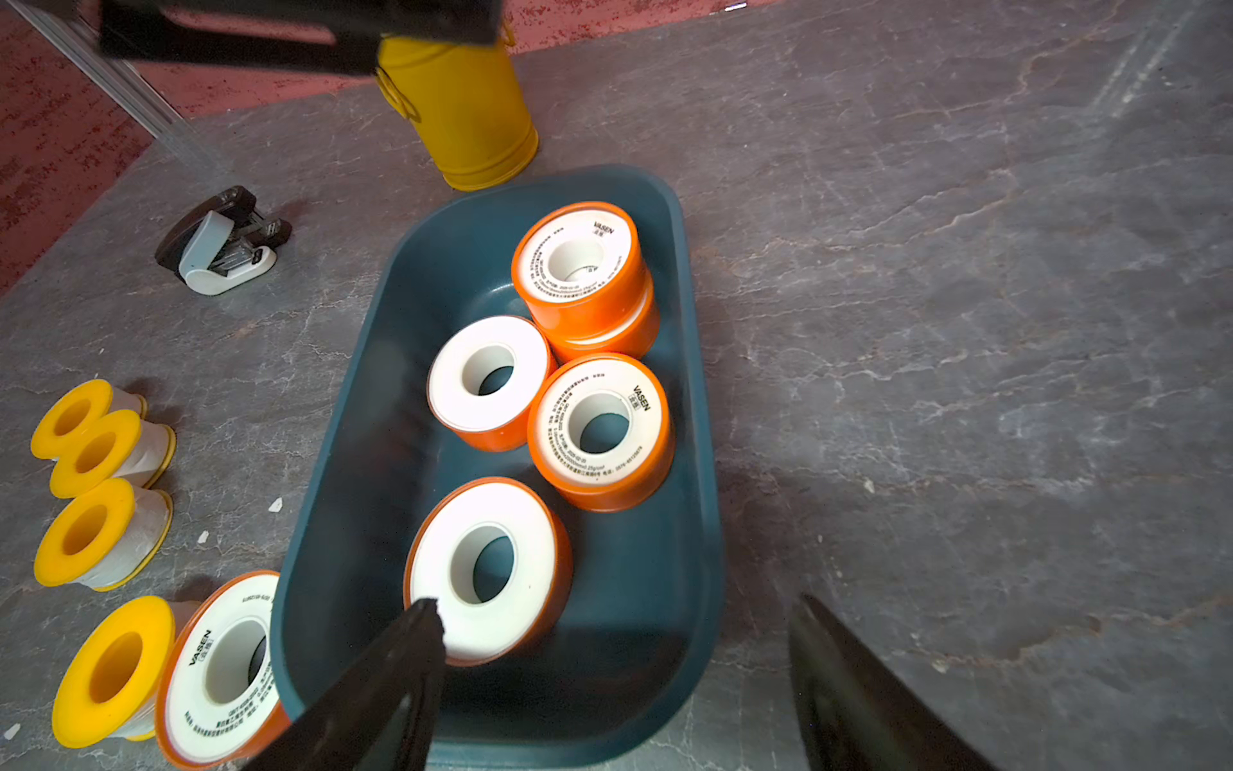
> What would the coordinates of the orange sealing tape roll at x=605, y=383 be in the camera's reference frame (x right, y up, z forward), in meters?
[-0.001, -0.003, 0.219]
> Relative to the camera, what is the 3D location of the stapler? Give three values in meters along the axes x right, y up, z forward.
[-0.324, 0.098, 0.357]
